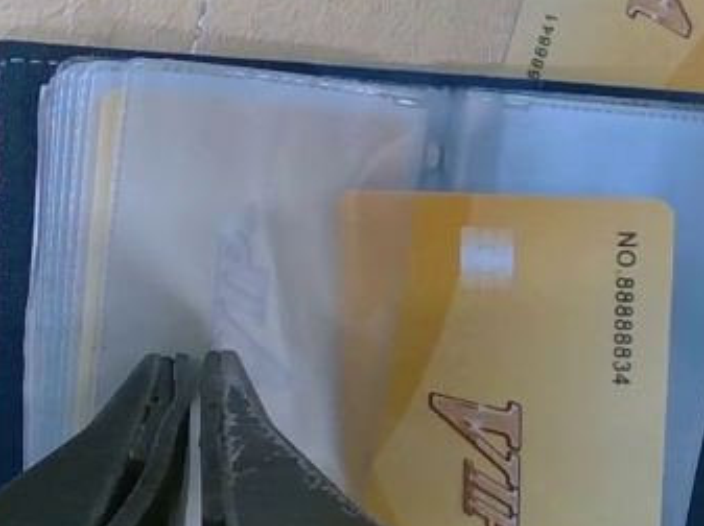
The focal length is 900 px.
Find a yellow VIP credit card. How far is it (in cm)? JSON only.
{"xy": [506, 287], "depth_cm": 15.7}
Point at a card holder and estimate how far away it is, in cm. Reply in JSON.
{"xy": [667, 145], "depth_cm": 17.2}
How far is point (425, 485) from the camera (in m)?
0.164
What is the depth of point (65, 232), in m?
0.154
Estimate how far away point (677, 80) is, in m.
0.181
